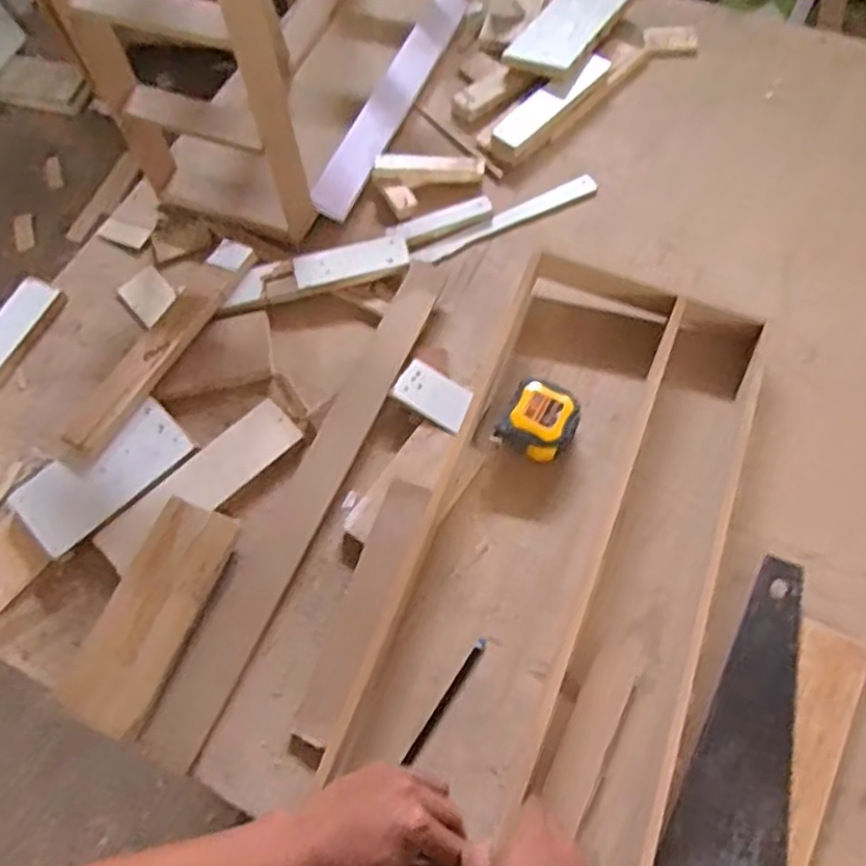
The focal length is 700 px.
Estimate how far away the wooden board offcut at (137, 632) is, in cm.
69.2
